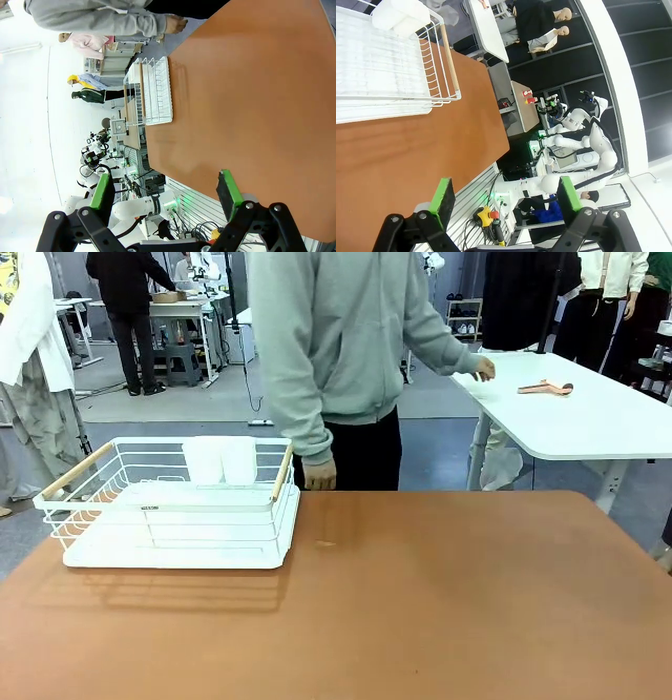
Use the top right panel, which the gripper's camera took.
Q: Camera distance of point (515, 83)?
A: The range from the camera to point (515, 83) is 2.17 m.
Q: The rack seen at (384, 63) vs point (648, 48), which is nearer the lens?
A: The nearer to the camera, of the rack seen at (384, 63) and point (648, 48), is the rack seen at (384, 63).
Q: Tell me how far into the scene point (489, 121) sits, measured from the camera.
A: The picture puts point (489, 121) at a depth of 1.05 m.
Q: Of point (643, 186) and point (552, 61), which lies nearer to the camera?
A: Out of point (643, 186) and point (552, 61), closest to the camera is point (643, 186).
